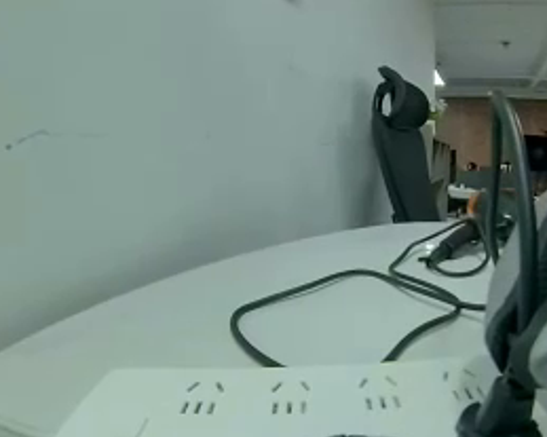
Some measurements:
From the viewpoint of this shot, is the black plug seen at x=499, y=427 under 6 cm away? Return a boolean.
false

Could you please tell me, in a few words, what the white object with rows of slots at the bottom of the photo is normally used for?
Supplying power to plugged-in devices

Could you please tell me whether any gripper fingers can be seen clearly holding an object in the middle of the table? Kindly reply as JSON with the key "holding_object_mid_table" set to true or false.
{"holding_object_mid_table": false}

Depth estimate for the spot seen at x=400, y=144, please. Give it in cm. Roughly is fine. Leave out the unit.
88

Measure how far the black plug seen at x=499, y=427 and the spot at x=423, y=201 are from each other. Give it in cm. Roughly is fine. Leave out the unit.
94

depth of the spot at x=469, y=55
Give it in cm. Roughly is fine. Leave out the unit.
369

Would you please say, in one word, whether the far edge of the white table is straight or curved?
Curved

